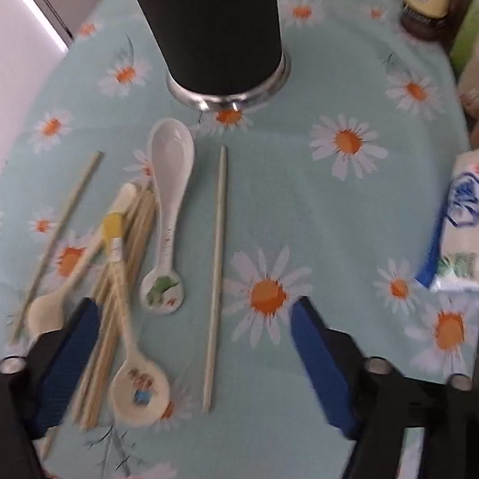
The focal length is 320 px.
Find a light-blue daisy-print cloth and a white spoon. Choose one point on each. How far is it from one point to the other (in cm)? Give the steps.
Light-blue daisy-print cloth: pixel (339, 171), depth ≈ 23.0 cm
White spoon: pixel (171, 143), depth ≈ 25.1 cm
Difference in the image plane ≈ 13.4 cm
Depth difference = 25.1 - 23.0 = 2.1 cm
Total distance = √(difference in the image plane² + depth difference²) = √(13.4² + 2.1²) = 13.6 cm
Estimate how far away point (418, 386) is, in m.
0.063
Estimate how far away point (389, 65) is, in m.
0.250
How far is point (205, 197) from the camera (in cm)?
24.9
